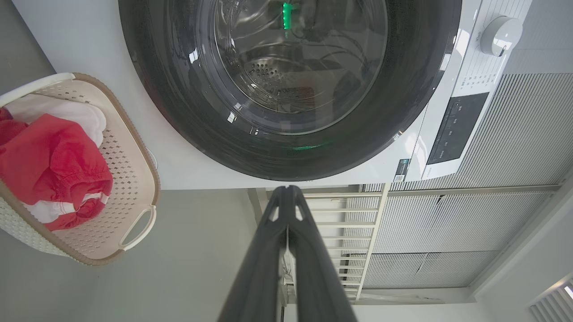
The depth of pixel (422, 31) is 29.8 centimeters.
Measured in 3D, the distance from the steel drum located at (286, 75) to pixel (413, 96) is 22.1 centimeters.
Measured from the camera, the steel drum located at (286, 75) is 41.5 centimeters away.
The camera sees pixel (144, 120) at a depth of 44.1 centimeters.
Out of pixel (122, 277) and pixel (62, 99), closest to the camera is pixel (62, 99).
The direct distance between pixel (122, 277) and pixel (144, 120) works out to 41.3 centimeters.
